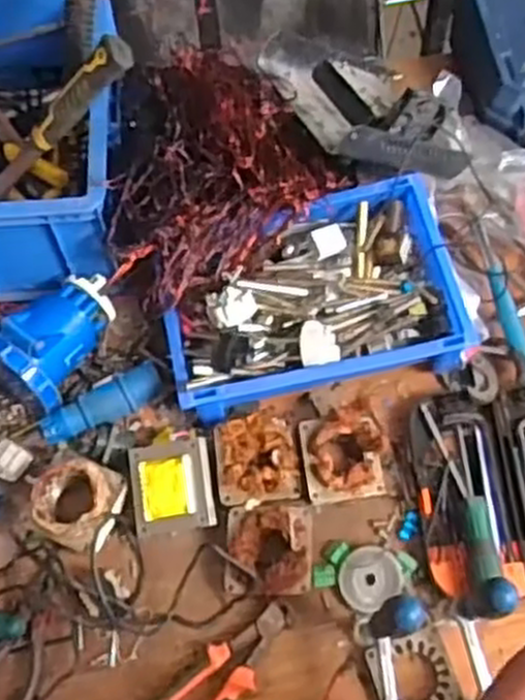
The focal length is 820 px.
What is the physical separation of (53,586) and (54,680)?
8.3 centimetres

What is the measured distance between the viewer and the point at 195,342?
877 mm

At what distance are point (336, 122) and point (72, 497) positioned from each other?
510 mm

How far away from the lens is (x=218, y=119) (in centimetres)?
81.9

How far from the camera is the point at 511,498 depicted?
84.6cm

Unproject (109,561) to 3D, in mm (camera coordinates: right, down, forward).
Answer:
(-150, 208, 838)

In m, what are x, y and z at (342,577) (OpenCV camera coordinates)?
(0.081, 0.224, 0.816)

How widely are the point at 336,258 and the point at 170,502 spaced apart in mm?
310

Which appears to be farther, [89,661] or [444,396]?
[444,396]

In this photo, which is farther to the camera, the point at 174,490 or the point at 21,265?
the point at 21,265

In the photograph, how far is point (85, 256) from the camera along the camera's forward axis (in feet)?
2.918

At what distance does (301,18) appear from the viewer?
1.470 meters

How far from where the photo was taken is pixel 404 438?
2.965 feet

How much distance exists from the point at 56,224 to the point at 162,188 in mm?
112

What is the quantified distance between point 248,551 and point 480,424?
282mm

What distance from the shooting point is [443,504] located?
0.846m

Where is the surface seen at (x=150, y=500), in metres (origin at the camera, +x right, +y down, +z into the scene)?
(-0.105, 0.142, 0.801)

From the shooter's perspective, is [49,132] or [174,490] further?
[49,132]

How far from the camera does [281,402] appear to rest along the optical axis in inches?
35.56

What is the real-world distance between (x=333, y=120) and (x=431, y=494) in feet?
1.452

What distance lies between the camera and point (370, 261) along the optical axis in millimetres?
891
